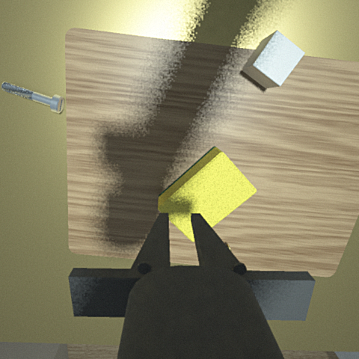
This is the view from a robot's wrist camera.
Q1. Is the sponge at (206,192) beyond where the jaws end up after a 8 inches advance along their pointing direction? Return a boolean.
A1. False

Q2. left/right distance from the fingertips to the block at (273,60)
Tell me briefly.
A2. For the block at (273,60): 3.7 inches right.

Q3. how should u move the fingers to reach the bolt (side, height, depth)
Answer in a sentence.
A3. It needs 5.2 inches left, 2.8 inches up and 5.1 inches forward.

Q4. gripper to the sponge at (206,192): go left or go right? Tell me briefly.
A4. Right, no doubt.

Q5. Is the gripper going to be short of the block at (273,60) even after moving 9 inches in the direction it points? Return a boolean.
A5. False

